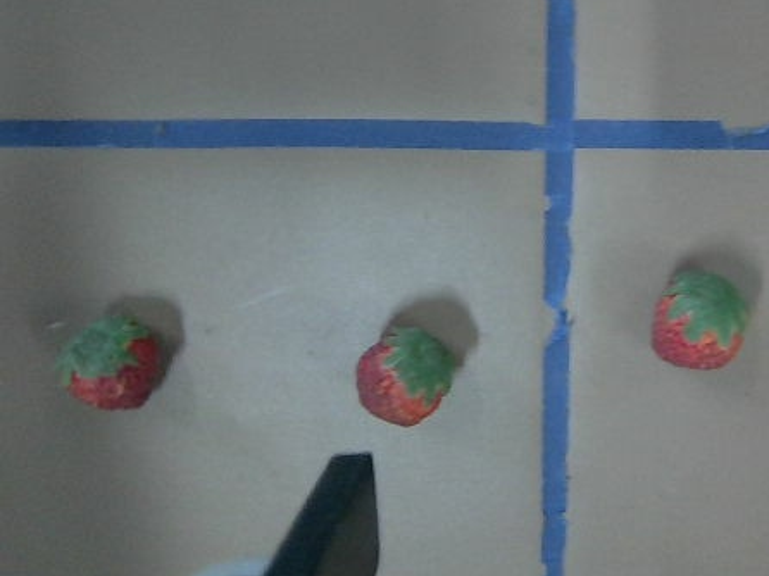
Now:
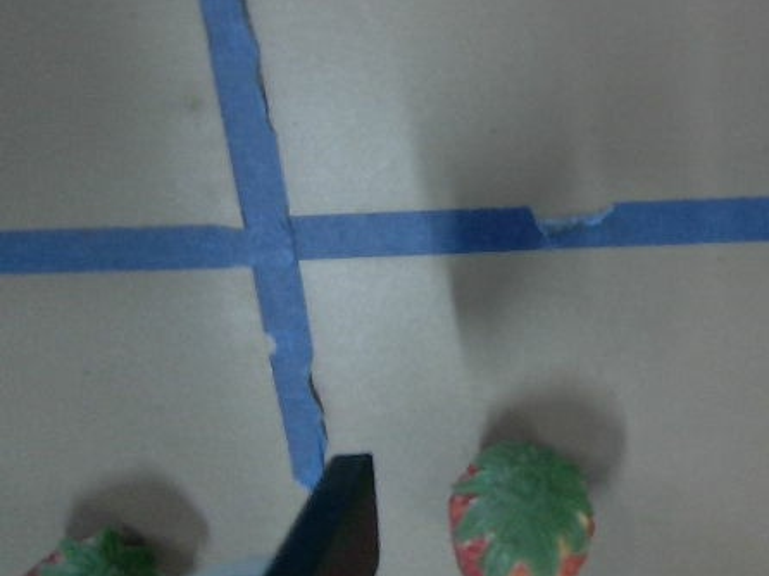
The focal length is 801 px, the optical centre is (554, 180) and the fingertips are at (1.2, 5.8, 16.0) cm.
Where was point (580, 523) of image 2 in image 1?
[743, 317]
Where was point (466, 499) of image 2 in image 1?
[671, 297]
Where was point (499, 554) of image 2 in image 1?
[696, 326]
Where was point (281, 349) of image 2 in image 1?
[553, 207]
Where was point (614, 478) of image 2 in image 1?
[753, 307]
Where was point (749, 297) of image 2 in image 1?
out of view
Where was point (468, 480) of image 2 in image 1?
[671, 288]
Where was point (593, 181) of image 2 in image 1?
[762, 106]
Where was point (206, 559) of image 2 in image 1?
[471, 358]
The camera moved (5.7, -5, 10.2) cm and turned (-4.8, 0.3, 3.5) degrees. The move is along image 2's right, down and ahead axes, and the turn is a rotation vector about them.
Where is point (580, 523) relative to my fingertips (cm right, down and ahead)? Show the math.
Match in image 1: (743, 317)
Lens distortion: small
Without the rotation = (743, 317) rotated by (4.8, -0.3, -3.5) degrees = (743, 237)
Parallax in y = 237 − 523 = -286 px
Pixels from centre = 237 − 180 = 57 px
Depth = (focal length × move down − pixels from centre × move ahead) ÷ parallax = (801 × (-5) − 57 × 10.2) ÷ (-286) = (-4005 − 581.4) ÷ (-286) = -4586.4 ÷ (-286) = 16.0 cm
Right of the camera = (x − centre x) × depth ÷ focal length = (580 − 554) × 16.0 ÷ 801 = 0.5 cm
Down from the camera = (y − centre y) × depth ÷ focal length = (523 − 180) × 16.0 ÷ 801 = 6.9 cm
Offset = (right, down, depth) − fingertips = (0.5, 6.9, 16.0) − (1.2, 5.8, 16.0) = (-0.7, 1.1, 0.0) cm
Between the fingers? maybe
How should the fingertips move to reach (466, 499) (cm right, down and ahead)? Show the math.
Match in image 1: (671, 297)
Lens distortion: small
Without the rotation = (671, 297) rotated by (4.8, -0.3, -3.5) degrees = (671, 222)
Parallax in y = 222 − 499 = -277 px
Pixels from centre = 222 − 180 = 42 px
Depth = (focal length × move down − pixels from centre × move ahead) ÷ parallax = (801 × (-5) − 42 × 10.2) ÷ (-277) = (-4005 − 428.4) ÷ (-277) = -4433.4 ÷ (-277) = 16.0 cm
Right of the camera = (x − centre x) × depth ÷ focal length = (466 − 554) × 16.0 ÷ 801 = -1.8 cm
Down from the camera = (y − centre y) × depth ÷ focal length = (499 − 180) × 16.0 ÷ 801 = 6.4 cm
Offset = (right, down, depth) − fingertips = (-1.8, 6.4, 16.0) − (1.2, 5.8, 16.0) = (-3.0, 0.6, 0.0) cm
Between the fingers? maybe
